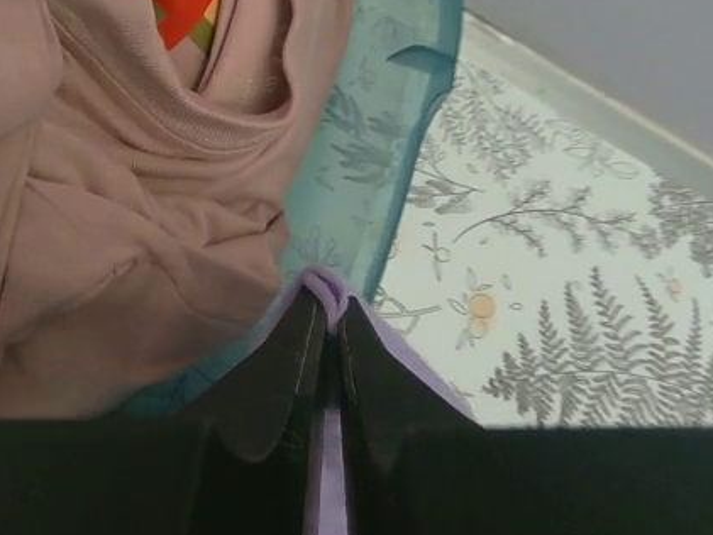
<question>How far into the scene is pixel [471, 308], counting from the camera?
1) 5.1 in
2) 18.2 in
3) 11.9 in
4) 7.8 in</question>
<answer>3</answer>
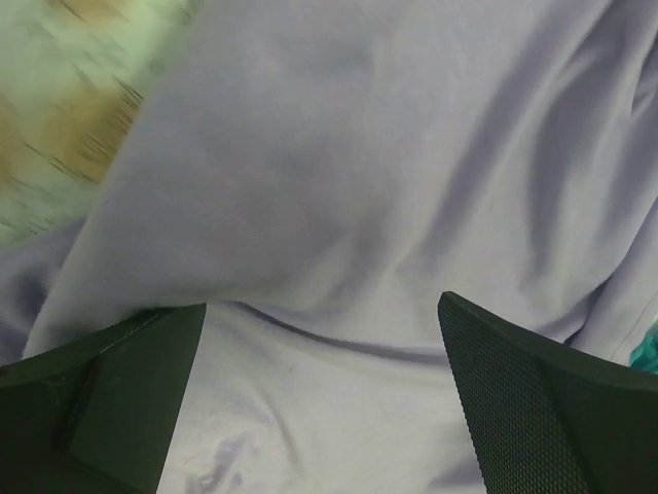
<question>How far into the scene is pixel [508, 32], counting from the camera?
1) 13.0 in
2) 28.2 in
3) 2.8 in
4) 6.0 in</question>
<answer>4</answer>
